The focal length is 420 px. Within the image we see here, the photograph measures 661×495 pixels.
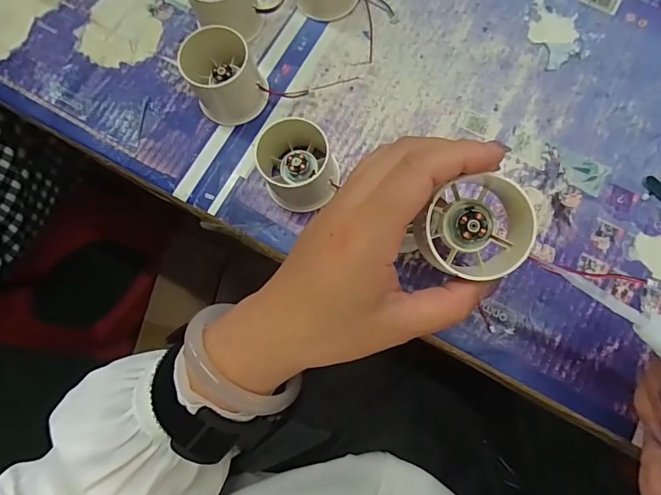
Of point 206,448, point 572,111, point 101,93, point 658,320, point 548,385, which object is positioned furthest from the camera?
point 101,93

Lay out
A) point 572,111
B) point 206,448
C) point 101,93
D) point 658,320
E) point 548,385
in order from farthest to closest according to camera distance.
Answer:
point 101,93, point 572,111, point 548,385, point 206,448, point 658,320

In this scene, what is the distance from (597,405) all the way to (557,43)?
28.4cm

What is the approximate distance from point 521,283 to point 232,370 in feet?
0.69

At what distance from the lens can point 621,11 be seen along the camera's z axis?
0.34 metres

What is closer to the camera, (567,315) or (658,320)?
(658,320)

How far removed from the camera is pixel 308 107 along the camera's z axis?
34.5 cm

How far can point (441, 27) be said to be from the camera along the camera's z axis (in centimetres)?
34.9

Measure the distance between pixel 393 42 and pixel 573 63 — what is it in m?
0.15

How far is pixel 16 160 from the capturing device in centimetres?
52.1

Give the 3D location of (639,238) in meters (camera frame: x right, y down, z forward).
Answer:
(0.234, -0.007, 0.305)

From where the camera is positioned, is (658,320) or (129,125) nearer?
(658,320)

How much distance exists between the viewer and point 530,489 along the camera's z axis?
0.46 m

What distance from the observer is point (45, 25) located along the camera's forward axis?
0.38m

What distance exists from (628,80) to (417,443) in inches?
13.24

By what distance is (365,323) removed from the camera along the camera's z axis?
19.5cm

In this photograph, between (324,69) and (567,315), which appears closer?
(567,315)

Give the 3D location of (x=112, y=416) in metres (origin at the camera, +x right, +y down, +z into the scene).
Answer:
(-0.117, 0.091, 0.241)

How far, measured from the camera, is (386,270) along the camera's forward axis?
0.18 m

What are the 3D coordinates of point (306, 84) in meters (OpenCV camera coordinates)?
(-0.019, -0.135, 0.348)

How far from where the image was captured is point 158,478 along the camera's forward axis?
24.0cm

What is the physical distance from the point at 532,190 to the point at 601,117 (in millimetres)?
87

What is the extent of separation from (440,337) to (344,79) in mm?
221
